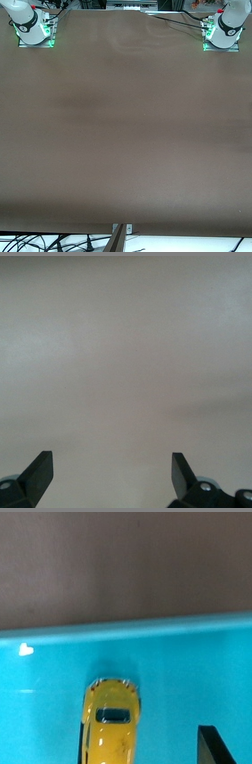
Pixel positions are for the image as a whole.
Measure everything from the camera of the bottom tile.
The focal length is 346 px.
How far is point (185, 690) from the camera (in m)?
0.297
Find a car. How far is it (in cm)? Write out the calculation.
Location: (108, 742)
Endpoints: (80, 741), (135, 746)
Size in the image = √((135 − 80)² + (746 − 741)²) = 55 px
Physical size ≈ 4.2 cm
Distance from the camera = focal length × physical size / size in the image = 346 × 4.2 / 55 = 26.4 cm
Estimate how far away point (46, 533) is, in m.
0.276
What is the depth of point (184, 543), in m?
0.288
